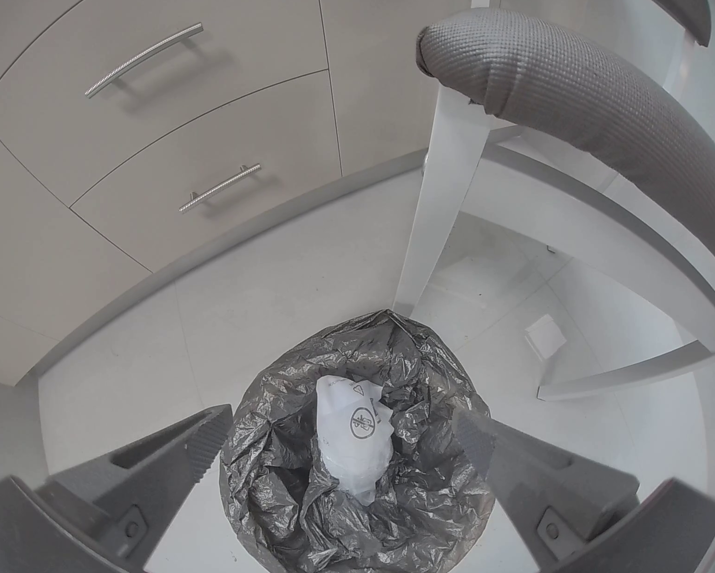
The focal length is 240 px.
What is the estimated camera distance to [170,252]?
394mm

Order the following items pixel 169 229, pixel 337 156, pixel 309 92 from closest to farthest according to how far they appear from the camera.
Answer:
pixel 309 92 < pixel 169 229 < pixel 337 156

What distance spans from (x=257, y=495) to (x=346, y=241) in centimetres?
49.8

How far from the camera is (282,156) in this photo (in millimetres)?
375

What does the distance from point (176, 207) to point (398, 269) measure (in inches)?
17.76

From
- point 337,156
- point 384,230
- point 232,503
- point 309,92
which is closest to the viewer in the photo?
point 232,503

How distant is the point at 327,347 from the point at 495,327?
0.403 m

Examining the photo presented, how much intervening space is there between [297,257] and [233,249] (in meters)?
0.176

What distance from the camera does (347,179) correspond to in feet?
1.882

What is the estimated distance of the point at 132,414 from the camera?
1.223 feet

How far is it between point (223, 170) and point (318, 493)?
0.450 meters

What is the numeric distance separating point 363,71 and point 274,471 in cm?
53.6

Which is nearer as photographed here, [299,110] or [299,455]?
[299,455]

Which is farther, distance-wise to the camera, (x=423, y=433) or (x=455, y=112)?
(x=423, y=433)

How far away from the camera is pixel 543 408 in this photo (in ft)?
1.248

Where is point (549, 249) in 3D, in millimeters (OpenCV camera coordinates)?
(507, -97, 535)

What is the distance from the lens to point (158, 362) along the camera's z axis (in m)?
0.432

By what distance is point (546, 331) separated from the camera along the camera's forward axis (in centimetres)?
44.8

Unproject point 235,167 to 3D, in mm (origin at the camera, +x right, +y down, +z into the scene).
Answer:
(-199, -200, 345)

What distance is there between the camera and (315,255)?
54.1 centimetres

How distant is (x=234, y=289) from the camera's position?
508 millimetres

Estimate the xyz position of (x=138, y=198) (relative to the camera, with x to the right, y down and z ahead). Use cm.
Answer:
(-34.3, -14.4, 27.7)

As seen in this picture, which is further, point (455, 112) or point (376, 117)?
point (376, 117)
